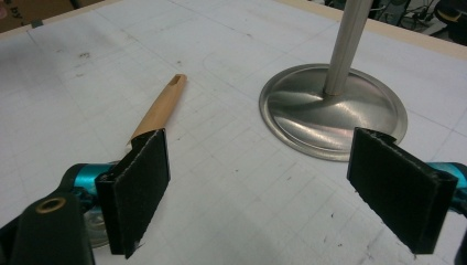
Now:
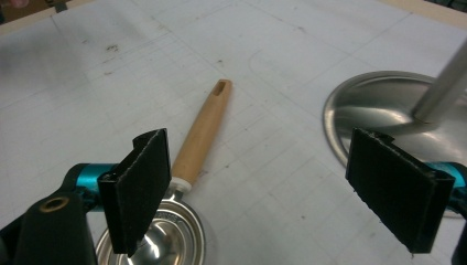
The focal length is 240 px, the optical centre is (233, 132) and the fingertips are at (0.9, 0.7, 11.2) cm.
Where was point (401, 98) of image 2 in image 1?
[317, 81]
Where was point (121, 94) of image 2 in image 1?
[91, 90]
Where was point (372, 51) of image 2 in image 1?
[304, 50]
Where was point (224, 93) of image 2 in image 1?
[178, 84]
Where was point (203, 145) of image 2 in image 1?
[157, 121]
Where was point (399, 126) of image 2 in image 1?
[315, 102]
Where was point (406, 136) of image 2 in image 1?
[319, 109]
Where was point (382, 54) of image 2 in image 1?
[311, 52]
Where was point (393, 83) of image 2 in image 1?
[314, 71]
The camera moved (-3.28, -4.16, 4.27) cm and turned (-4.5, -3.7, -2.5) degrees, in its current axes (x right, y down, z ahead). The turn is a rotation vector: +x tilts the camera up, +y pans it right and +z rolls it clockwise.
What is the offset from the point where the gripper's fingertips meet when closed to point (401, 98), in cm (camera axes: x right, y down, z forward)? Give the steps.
Same point in image 1: (317, 81)
Lens distortion: small
Without the rotation = (317, 81) rotated by (4.5, 3.7, 2.5) degrees = (339, 64)
Parallax in x = 339 - 401 = -62 px
Pixels from centre = 339 - 233 = 106 px
Depth = (focal length * move right - pixels from centre * move ahead) / parallax = (240 * (-3.28) - 106 * 4.27) / (-62) = (-787.2 - 452.62) / (-62) = -1239.82 / (-62) = 20.0 cm
Right of the camera: about 14.2 cm
Down from the camera: about -2.8 cm
From the fingertips = (right, down, depth) - fingertips = (14.2, -2.8, 20.0) - (0.9, 0.7, 11.2) = (13.3, -3.5, 8.8) cm
Would closing now pinch that exact spot? no
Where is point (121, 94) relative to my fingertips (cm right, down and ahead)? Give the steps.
Same point in image 1: (91, 90)
Lens distortion: small
Without the rotation = (91, 90) rotated by (4.5, 3.7, 2.5) degrees = (111, 66)
Parallax in y = 66 - 94 = -28 px
Pixels from centre = 66 - 132 = -66 px
Depth = (focal length * move down - pixels from centre * move ahead) / parallax = (240 * (-4.16) - (-66) * 4.27) / (-28) = (-998.4 - (-281.82)) / (-28) = -716.58 / (-28) = 25.6 cm
Right of the camera = (x - centre x) * depth / focal length = (121 - 233) * 25.6 / 240 = -11.9 cm
Down from the camera = (y - centre y) * depth / focal length = (94 - 132) * 25.6 / 240 = -4.1 cm
From the fingertips = (right, down, depth) - fingertips = (-11.9, -4.1, 25.6) - (0.9, 0.7, 11.2) = (-12.8, -4.8, 14.4) cm
Would closing now pinch that exact spot? no
